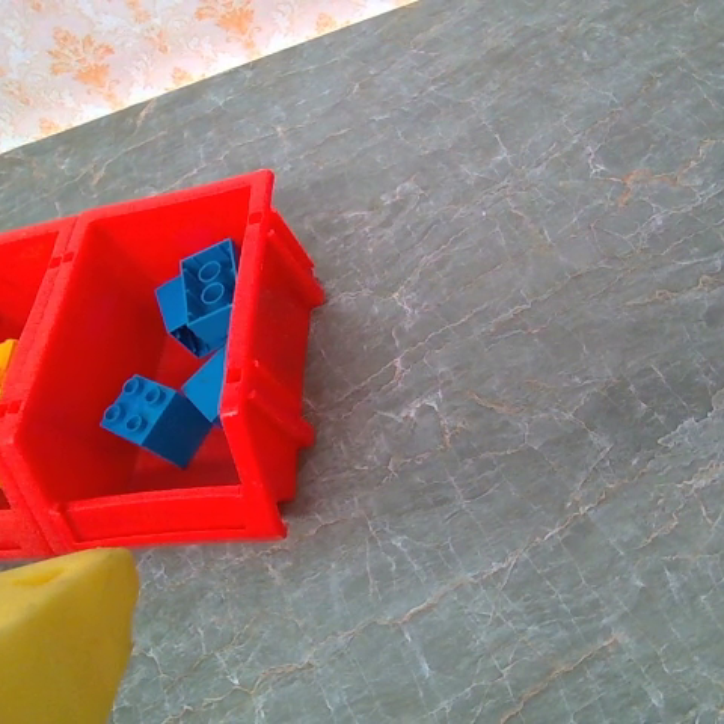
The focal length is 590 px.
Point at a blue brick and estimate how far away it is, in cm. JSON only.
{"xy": [151, 415], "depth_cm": 29.7}
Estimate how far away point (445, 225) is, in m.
0.363
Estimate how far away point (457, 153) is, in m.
0.391
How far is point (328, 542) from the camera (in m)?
0.286
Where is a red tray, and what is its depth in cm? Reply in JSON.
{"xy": [94, 490], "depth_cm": 29.9}
